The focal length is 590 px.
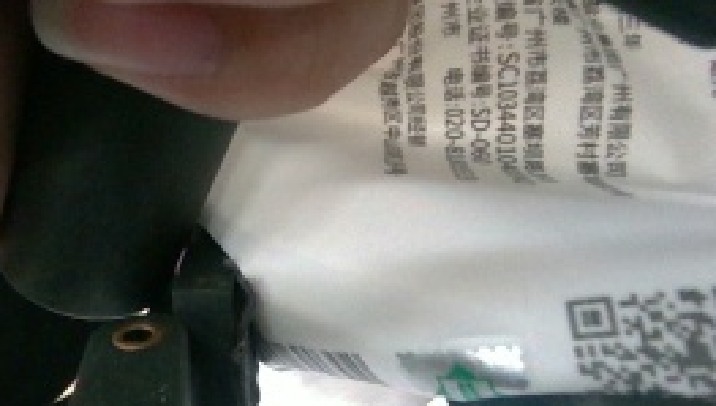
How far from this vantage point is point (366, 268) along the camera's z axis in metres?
0.08

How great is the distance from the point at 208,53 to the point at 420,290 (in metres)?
0.04

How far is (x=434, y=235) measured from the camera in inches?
3.11

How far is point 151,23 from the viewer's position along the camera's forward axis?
0.06 m

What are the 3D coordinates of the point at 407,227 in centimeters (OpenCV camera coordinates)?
(0.6, 0.3, 8.0)

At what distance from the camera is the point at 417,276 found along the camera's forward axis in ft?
0.26

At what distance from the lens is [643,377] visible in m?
0.07

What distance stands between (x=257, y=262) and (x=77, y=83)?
0.04 metres

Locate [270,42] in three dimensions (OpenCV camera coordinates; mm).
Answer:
(-10, -19, 70)

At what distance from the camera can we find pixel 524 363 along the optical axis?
0.235ft

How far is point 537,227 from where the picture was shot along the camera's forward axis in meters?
0.08

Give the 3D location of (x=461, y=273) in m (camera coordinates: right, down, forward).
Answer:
(0.013, 0.009, 0.077)

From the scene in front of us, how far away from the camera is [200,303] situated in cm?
8.0

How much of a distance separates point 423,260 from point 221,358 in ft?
0.10

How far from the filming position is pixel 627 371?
0.07m
